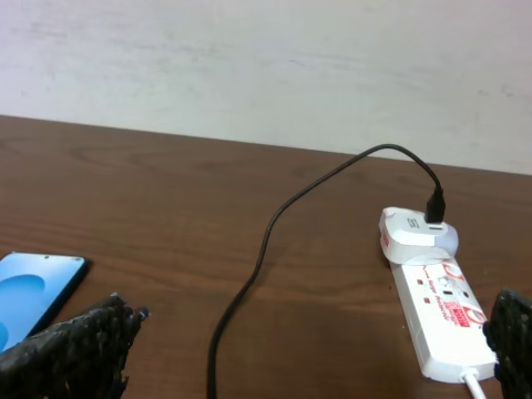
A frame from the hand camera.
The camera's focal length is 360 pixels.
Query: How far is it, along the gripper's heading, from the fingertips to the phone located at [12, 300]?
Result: 15.5 centimetres
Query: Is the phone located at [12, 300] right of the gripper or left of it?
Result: left
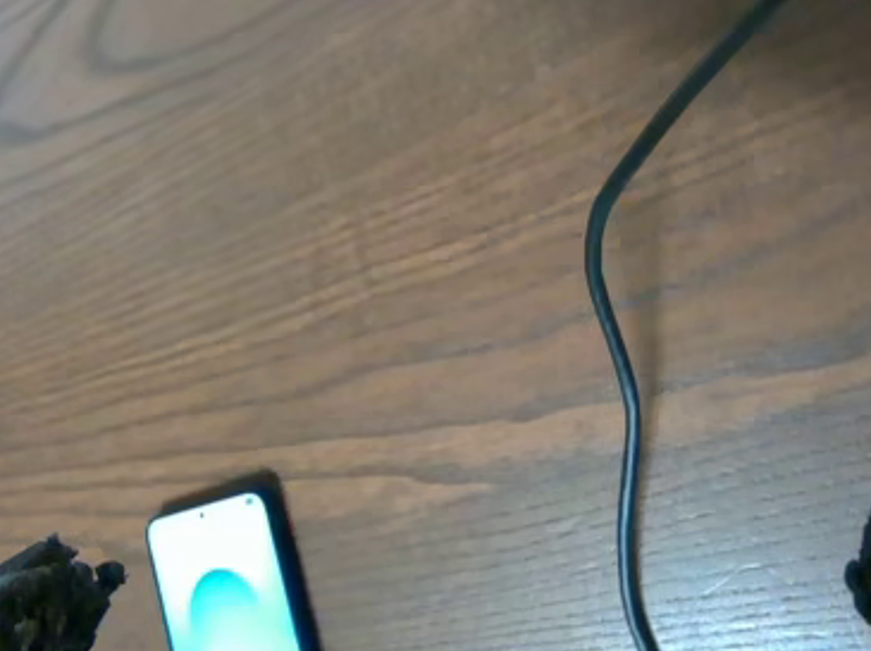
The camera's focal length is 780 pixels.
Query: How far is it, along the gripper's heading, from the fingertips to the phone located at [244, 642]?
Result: 15.8 centimetres
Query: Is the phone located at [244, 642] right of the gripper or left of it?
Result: left
